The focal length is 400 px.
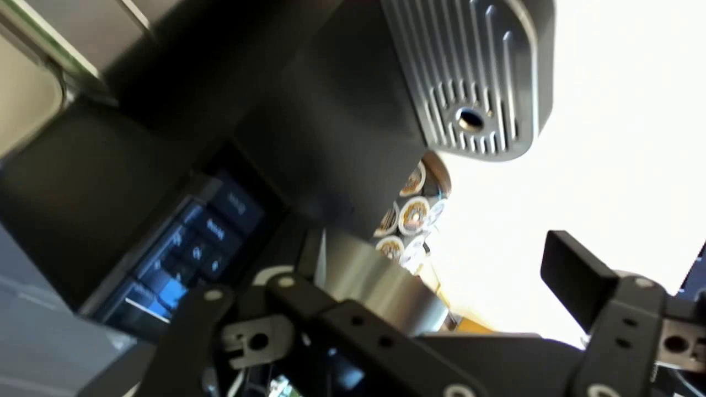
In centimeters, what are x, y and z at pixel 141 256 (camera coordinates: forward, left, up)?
(22.3, 11.8, -3.1)

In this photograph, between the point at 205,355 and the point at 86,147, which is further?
the point at 86,147

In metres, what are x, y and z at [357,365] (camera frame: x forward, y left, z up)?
(0.082, 0.000, -0.034)

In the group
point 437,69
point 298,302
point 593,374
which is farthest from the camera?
point 437,69

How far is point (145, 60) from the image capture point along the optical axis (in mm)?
291

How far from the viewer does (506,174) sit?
18.46 inches

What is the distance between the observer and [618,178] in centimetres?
37.5

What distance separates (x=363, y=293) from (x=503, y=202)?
333 mm

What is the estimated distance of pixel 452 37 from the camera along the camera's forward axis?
0.300 metres

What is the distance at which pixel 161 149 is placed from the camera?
0.834 feet

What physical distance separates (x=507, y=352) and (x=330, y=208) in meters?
0.268

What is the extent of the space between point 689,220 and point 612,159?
3.67 inches

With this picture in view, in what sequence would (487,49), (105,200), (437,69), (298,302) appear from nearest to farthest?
(298,302) < (105,200) < (487,49) < (437,69)

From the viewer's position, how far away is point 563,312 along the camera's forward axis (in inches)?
27.99

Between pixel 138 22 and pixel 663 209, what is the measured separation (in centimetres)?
46.3

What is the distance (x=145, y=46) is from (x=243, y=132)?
0.108 meters

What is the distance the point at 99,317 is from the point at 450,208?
0.501 m

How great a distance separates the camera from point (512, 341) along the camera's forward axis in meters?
0.094

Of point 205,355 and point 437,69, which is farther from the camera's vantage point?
point 437,69

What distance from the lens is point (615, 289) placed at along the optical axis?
0.115 meters

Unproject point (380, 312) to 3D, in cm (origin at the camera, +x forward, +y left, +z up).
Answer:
(25.1, -1.5, -7.0)

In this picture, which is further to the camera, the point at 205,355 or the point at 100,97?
the point at 100,97

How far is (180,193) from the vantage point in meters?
0.232
